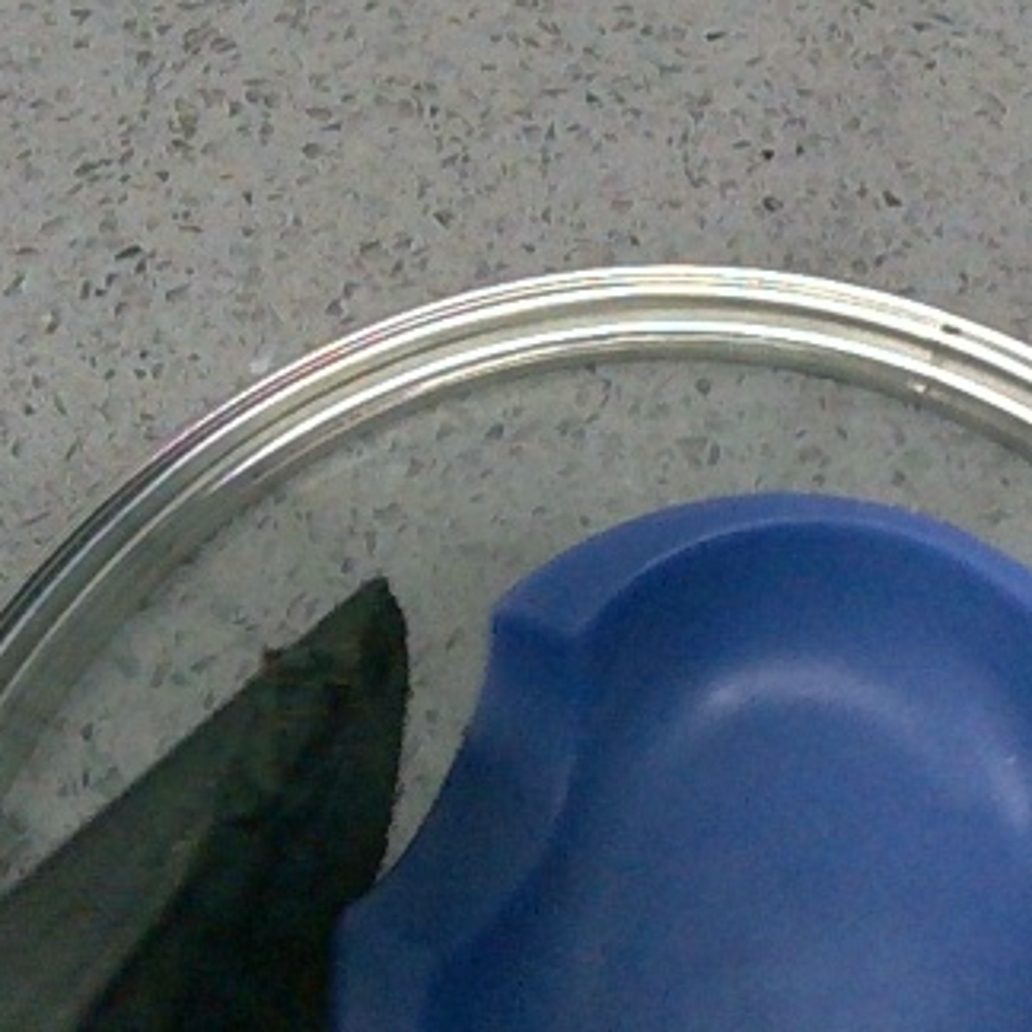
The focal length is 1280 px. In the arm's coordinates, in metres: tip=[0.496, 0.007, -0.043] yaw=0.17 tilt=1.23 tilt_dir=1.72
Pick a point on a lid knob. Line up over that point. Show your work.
Lid knob: pixel (794, 893)
Spot straight below the gripper: (821, 628)
Error right in the image ≈ -0.002 m
Error up in the image ≈ -0.020 m
Image right, in the arm's axes = (cos(yaw), sin(yaw)) = (cos(0.17), sin(0.17)) = (0.986, 0.169)
Image up, in the arm's axes = (-sin(yaw), cos(yaw)) = (-0.169, 0.986)
Move = error right × image right + error up × image up = -0.002 × (0.986, 0.169) + (-0.020) × (-0.169, 0.986) = (0.001, -0.020) m
Goal = tip + move = (0.496, 0.007) + (0.001, -0.020) = (0.497, -0.013) m
Distance to move = √(0.001² + (-0.020)²) = 0.02002 m
Lined up to begin with (within 0.02 m)? 0.02002 ≥ 0.02, so no
